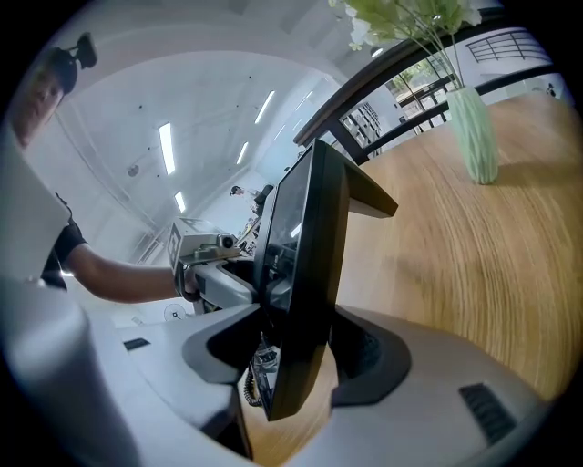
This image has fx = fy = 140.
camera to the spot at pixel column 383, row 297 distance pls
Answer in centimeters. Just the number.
13.7
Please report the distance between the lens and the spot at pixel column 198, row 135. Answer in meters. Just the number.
2.751
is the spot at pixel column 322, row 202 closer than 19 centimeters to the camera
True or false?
True
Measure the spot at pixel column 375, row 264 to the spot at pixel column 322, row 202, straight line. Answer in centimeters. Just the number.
14.8
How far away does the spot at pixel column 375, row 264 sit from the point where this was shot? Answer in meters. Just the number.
0.176
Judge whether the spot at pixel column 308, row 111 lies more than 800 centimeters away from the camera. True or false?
False
